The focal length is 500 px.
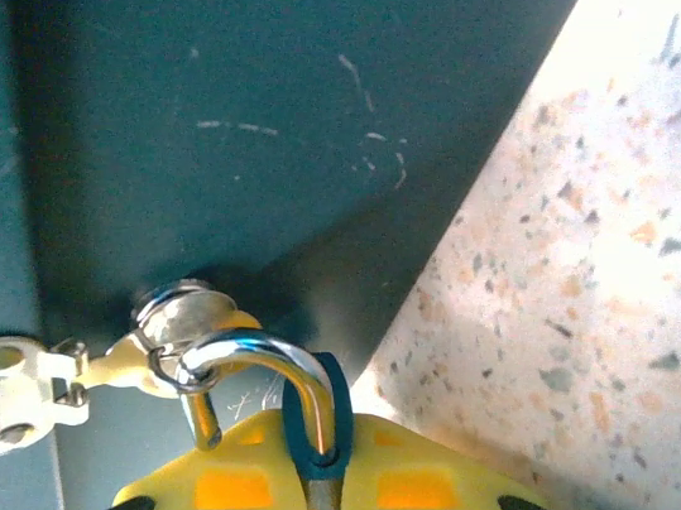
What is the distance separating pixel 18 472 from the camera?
0.074 metres

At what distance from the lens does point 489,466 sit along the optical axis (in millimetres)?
80

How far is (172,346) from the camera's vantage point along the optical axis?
6.5cm

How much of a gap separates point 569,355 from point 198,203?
0.170 ft

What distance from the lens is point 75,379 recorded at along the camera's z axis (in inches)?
2.58

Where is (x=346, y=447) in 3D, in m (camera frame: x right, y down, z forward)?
(0.001, 0.029, 0.075)

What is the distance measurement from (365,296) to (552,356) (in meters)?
0.031

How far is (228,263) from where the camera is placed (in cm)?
6.6

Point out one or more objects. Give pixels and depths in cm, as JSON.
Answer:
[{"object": "padlock", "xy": [250, 345], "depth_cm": 6.2}]

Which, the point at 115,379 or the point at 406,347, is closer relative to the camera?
the point at 115,379

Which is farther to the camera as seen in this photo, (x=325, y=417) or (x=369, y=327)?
(x=369, y=327)

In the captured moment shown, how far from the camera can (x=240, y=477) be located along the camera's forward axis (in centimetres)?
7.1

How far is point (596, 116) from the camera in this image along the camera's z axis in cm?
6.0

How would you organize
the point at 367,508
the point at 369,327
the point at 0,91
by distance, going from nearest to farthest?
the point at 0,91
the point at 367,508
the point at 369,327

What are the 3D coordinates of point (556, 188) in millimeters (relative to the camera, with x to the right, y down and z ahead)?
(28, -9, 66)

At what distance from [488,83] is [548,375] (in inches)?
1.59

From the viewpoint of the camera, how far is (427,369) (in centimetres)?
9.0

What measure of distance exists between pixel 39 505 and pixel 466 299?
8.1 cm
